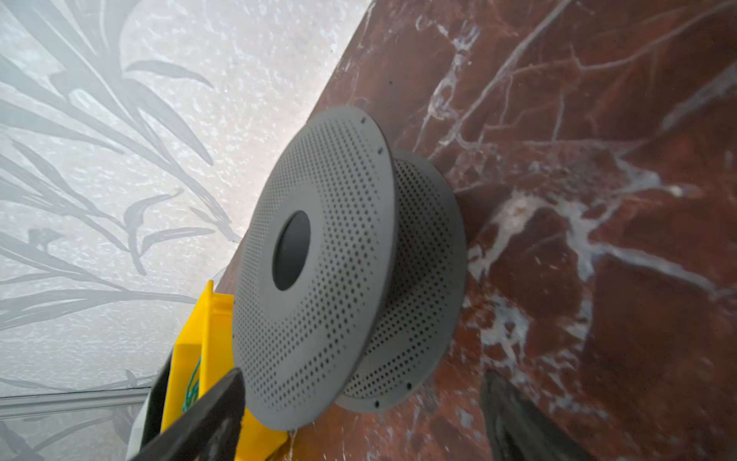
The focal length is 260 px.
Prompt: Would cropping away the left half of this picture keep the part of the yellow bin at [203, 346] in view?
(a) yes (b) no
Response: b

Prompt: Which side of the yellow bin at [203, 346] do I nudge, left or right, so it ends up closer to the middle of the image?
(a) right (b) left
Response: b

